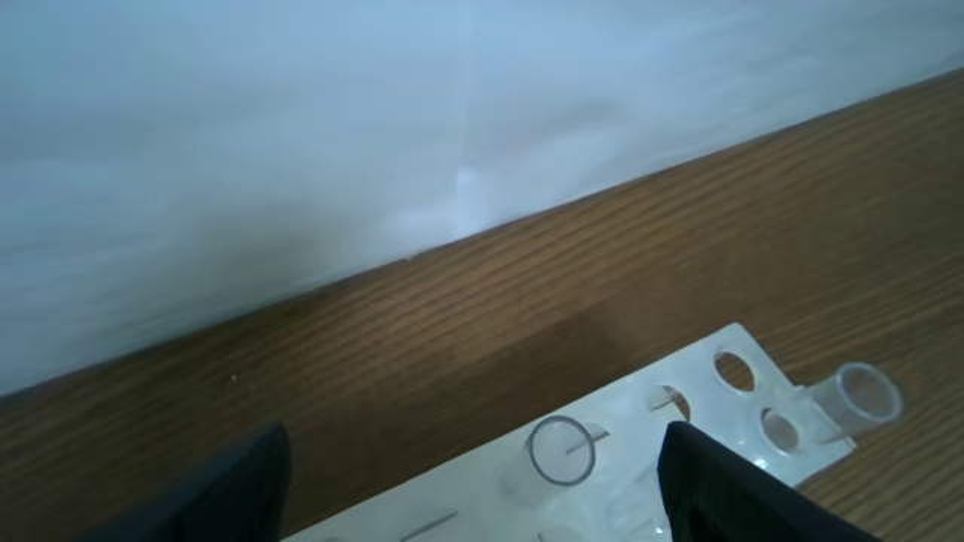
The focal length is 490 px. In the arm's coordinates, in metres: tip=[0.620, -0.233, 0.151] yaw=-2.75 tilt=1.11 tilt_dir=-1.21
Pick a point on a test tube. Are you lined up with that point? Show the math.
Test tube: at (553, 461)
Spot straight below the gripper: (466, 514)
Gap right in the picture ≈ 0.028 m
Gap up in the picture ≈ 0.018 m
Picture right, in the arm's axes = (cos(yaw), sin(yaw)) = (cos(-2.75), sin(-2.75)) = (-0.924, -0.382)
Picture up, in the arm's axes = (-sin(yaw), cos(yaw)) = (0.382, -0.924)
Move = gap right · picture right + gap up · picture up = 0.028 · (-0.924, -0.382) + 0.018 · (0.382, -0.924) = (-0.019, -0.027) m
Goal = tip + move = (0.620, -0.233) + (-0.019, -0.027) = (0.601, -0.260) m
Distance to move = √((-0.019)² + (-0.027)²) = 0.033 m
Lined up (within 0.02 m)? 0.033 ≥ 0.02, so no
